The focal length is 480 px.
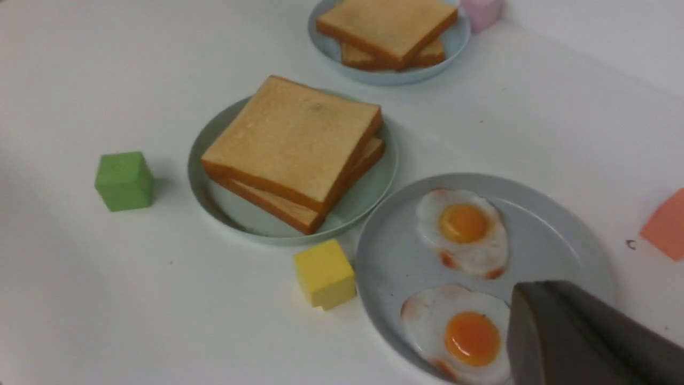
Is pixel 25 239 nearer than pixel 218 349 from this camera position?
No

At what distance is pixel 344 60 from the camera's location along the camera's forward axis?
53.3cm

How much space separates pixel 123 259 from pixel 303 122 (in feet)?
0.616

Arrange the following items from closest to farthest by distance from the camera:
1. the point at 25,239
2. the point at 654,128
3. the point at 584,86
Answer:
the point at 25,239
the point at 654,128
the point at 584,86

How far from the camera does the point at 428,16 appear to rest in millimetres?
542

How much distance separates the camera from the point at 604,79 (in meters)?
0.530

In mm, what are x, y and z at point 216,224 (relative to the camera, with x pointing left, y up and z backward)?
(116, -20, -415)

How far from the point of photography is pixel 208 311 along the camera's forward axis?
1.202ft

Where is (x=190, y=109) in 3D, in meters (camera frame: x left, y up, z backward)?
(0.170, 0.097, -0.509)

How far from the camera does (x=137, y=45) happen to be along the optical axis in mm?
579

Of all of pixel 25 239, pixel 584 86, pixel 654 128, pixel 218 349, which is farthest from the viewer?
pixel 584 86

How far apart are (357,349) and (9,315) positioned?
0.263m

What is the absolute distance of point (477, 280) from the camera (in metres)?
0.377

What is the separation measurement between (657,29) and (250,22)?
1.477 ft

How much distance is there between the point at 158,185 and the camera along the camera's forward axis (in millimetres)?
445

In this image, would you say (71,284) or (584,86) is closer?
(71,284)

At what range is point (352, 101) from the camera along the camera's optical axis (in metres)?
0.444

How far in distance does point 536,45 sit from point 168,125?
0.422 meters

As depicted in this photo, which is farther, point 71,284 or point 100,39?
point 100,39

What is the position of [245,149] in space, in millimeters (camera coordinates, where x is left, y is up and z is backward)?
(92, 44, -414)

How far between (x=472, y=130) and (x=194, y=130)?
278 mm

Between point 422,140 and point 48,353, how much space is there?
14.03 inches

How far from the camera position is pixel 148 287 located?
379 mm
